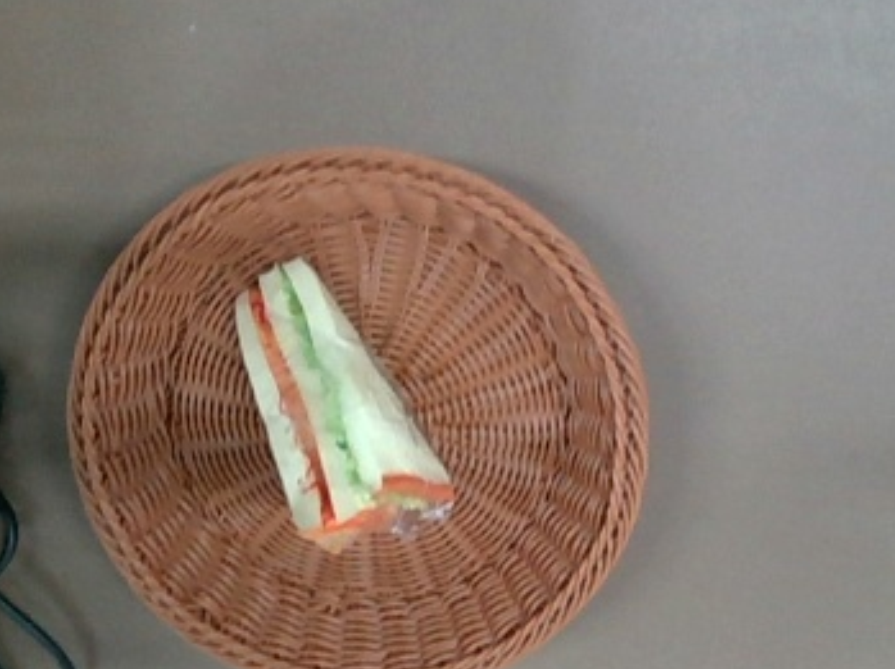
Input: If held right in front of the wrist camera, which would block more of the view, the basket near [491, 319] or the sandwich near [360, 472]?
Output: the basket
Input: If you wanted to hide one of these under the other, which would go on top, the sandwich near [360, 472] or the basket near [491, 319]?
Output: the basket
